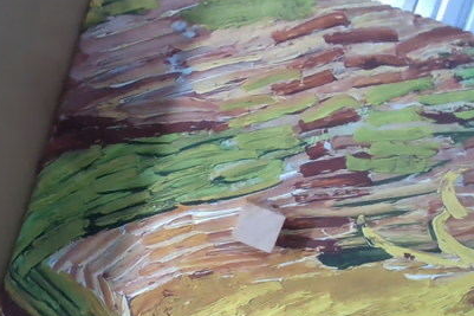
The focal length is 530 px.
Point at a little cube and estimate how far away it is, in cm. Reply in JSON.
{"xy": [259, 226], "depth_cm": 39.3}
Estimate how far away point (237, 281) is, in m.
0.42
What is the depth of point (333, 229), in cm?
41.8
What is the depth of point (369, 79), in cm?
40.9
